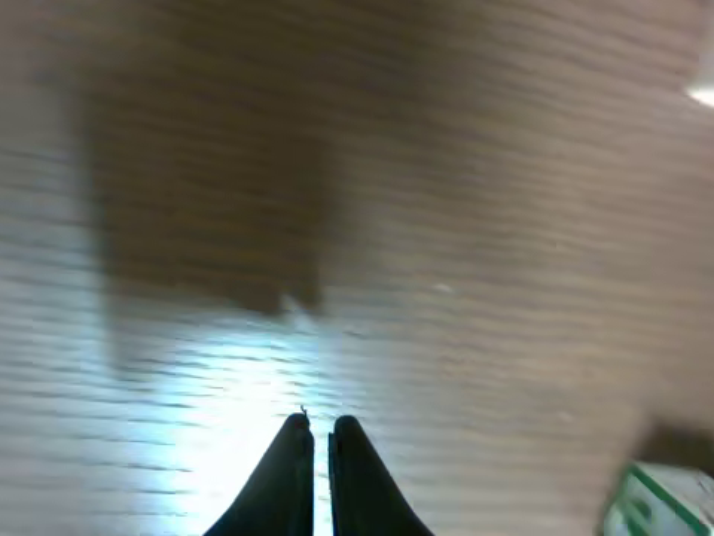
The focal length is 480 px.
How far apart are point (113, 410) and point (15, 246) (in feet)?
0.145

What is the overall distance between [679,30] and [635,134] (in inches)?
1.01

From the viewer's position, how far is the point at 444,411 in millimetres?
136

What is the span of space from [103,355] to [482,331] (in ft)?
0.314

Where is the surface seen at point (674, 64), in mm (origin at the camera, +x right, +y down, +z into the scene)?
(79, -51, 125)

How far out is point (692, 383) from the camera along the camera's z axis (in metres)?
0.158

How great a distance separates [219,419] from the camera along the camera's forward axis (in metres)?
0.120

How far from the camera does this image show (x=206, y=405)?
11.8 centimetres

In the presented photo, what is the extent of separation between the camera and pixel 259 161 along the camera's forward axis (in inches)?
4.15

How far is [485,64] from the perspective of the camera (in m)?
0.113

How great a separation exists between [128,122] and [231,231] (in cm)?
3.1

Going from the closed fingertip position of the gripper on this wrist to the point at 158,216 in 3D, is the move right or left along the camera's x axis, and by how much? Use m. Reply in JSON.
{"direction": "left", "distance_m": 0.036}

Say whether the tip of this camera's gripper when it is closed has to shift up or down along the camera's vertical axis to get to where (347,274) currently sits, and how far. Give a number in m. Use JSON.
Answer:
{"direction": "up", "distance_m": 0.032}

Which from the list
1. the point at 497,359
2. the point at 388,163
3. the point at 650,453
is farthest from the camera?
the point at 650,453

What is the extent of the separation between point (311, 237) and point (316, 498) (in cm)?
7.5

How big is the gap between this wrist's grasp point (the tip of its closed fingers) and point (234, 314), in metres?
0.036

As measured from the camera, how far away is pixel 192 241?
10.6 centimetres

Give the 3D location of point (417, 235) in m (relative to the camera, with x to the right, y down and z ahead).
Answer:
(0.014, -0.008, 0.120)

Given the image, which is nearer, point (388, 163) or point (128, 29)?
point (128, 29)

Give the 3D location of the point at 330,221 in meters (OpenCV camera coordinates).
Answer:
(-0.006, -0.011, 0.113)

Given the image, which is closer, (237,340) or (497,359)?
(237,340)

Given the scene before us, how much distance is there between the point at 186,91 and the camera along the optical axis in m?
0.098

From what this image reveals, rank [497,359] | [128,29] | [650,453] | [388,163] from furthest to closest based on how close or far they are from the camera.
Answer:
[650,453] > [497,359] > [388,163] > [128,29]

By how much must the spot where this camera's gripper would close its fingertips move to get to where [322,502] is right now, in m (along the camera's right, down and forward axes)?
(-0.002, 0.032, 0.040)

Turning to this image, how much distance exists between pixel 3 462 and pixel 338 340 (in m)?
0.086

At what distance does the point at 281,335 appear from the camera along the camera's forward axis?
11.8 centimetres

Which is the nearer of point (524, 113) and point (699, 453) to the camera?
point (524, 113)
